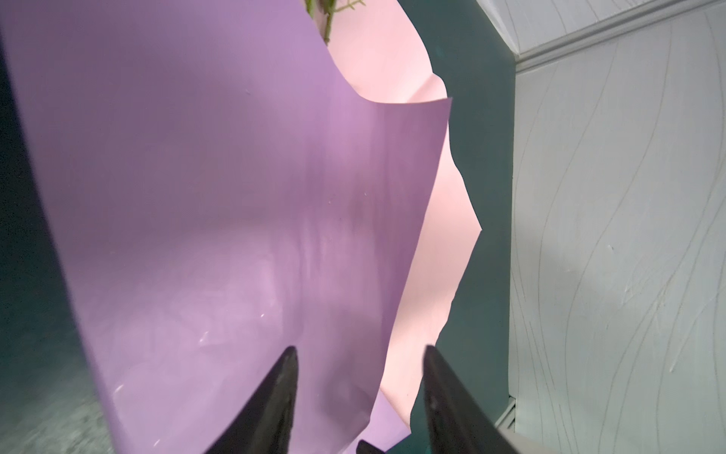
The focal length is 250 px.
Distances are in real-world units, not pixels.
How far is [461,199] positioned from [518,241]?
28.0cm

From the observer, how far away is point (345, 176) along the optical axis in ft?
0.747

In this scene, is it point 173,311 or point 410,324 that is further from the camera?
point 410,324

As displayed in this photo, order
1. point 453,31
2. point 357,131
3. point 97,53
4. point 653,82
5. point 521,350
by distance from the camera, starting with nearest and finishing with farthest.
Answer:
1. point 97,53
2. point 357,131
3. point 453,31
4. point 653,82
5. point 521,350

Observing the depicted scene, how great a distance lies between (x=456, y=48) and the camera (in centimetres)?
36.3

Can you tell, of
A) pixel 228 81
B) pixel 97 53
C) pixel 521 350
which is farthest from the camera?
pixel 521 350

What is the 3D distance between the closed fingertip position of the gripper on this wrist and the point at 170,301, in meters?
0.121

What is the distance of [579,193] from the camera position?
1.619 feet

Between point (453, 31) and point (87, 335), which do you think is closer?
point (87, 335)

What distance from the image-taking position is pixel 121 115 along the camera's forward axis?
131mm

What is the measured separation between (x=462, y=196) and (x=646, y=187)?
341mm

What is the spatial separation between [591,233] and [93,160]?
0.672 metres

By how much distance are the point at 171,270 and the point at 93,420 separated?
73 millimetres

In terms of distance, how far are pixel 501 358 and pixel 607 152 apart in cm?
41.5

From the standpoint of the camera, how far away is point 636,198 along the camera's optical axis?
439 mm

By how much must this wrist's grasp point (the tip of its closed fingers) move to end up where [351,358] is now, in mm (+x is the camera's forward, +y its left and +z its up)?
(146, 9, -71)

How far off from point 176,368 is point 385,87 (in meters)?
0.270

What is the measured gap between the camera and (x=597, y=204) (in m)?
0.475

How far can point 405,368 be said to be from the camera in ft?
0.973

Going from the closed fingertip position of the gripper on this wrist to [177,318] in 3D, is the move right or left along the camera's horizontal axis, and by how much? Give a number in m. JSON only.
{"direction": "left", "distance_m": 0.107}

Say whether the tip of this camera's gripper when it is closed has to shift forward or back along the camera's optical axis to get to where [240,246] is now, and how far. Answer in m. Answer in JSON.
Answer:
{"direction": "forward", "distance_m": 0.077}

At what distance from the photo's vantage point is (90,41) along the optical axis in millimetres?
123

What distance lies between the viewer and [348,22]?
0.745ft

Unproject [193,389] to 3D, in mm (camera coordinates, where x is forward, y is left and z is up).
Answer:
(155, 103, -96)

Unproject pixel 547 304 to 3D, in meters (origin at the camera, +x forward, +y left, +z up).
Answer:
(0.526, -0.386, -0.163)

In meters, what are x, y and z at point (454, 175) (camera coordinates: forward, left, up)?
(0.363, -0.132, 0.060)

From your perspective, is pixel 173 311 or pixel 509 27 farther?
pixel 509 27
